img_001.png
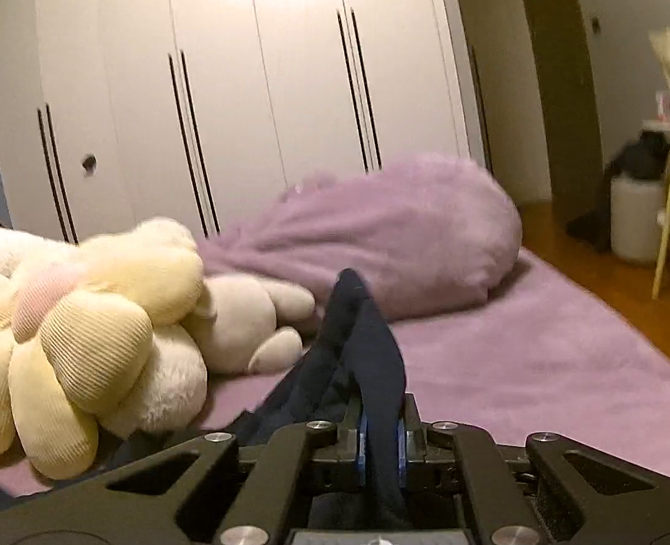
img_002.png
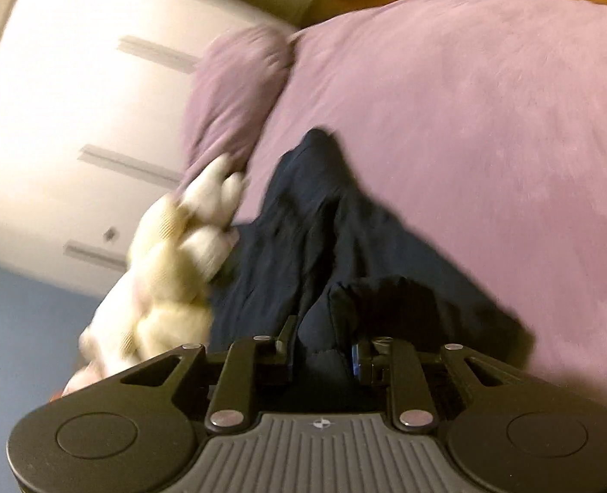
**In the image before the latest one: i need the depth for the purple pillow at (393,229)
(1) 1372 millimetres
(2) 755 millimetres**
(2)

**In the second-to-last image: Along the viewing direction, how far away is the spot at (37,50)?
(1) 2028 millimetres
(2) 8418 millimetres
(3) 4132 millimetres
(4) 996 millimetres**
(1)

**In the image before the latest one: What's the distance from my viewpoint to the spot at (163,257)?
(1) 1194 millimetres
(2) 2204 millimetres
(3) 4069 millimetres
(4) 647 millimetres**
(4)

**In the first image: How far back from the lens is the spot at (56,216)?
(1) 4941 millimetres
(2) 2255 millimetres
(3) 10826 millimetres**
(2)

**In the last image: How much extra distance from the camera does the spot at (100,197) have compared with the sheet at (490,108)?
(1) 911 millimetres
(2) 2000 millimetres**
(2)

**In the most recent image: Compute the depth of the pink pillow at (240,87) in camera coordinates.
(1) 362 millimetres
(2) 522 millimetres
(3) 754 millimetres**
(3)

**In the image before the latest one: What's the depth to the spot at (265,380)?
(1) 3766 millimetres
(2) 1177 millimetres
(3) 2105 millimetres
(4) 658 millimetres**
(4)

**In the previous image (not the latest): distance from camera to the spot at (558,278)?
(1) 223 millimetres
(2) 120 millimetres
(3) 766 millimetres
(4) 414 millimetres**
(3)

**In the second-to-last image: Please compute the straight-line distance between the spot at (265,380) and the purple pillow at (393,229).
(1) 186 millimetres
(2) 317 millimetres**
(2)

